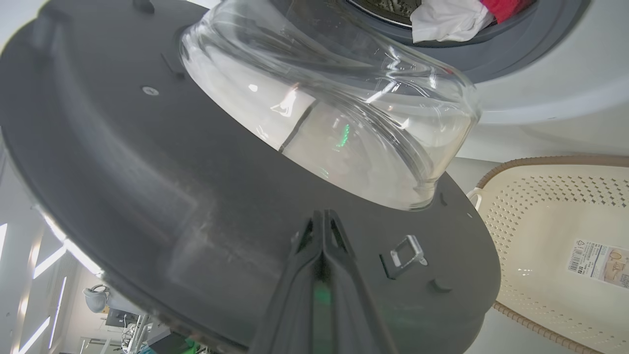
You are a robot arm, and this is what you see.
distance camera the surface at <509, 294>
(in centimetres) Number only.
35.8
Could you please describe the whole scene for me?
The camera looks past a dark gripper at the open door of a front-loading washing machine, which has a clear glass centre and a dark surround. White and red fabric can be seen in the drum at the top, and a cream basket with small holes sits on the right. Bright ceiling lights and some blurred equipment are visible in the lower left.
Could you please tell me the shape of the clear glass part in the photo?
It is rounded and bulging, like a bowl.
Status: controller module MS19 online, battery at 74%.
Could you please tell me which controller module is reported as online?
Module MS19.
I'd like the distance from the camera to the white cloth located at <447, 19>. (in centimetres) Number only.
32.6
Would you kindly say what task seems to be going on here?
The gripper appears to be doing laundry at a washing machine.
